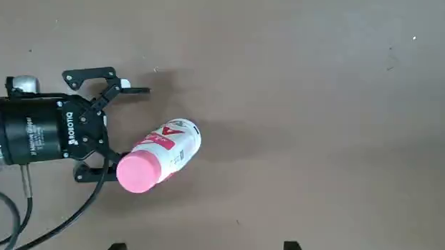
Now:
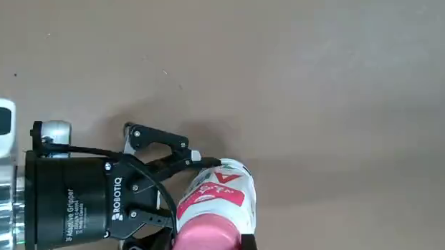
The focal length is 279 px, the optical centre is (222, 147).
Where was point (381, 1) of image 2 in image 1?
[312, 10]
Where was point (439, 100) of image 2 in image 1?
[349, 92]
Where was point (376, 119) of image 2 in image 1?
[301, 103]
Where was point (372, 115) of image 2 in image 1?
[298, 100]
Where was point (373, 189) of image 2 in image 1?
[294, 155]
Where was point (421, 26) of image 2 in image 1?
[340, 33]
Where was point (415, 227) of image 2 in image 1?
[322, 186]
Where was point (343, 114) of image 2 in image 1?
[276, 97]
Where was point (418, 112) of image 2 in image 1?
[332, 100]
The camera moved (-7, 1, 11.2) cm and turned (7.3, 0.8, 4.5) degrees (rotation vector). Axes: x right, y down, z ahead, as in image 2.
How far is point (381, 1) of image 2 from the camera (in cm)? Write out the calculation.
In image 1: (312, 10)
Lens distortion: small
Without the rotation = (312, 10) rotated by (-7.3, -0.8, -4.5) degrees = (294, 46)
Disparity in x = 294 − 381 = -87 px
Pixels from centre = 294 − 222 = 72 px
Depth = (focal length × move right − pixels from centre × move ahead) / disparity = (279 × (-7) − 72 × 11.2) / (-87) = (-1953 − 806.4) / (-87) = -2759.4 / (-87) = 31.7 cm
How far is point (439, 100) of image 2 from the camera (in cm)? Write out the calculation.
In image 1: (349, 92)
Lens distortion: small
Without the rotation = (349, 92) rotated by (-7.3, -0.8, -4.5) degrees = (339, 119)
Disparity in x = 339 − 439 = -100 px
Pixels from centre = 339 − 222 = 117 px
Depth = (focal length × move right − pixels from centre × move ahead) / disparity = (279 × (-7) − 117 × 11.2) / (-100) = (-1953 − 1310.4) / (-100) = -3263.4 / (-100) = 32.6 cm
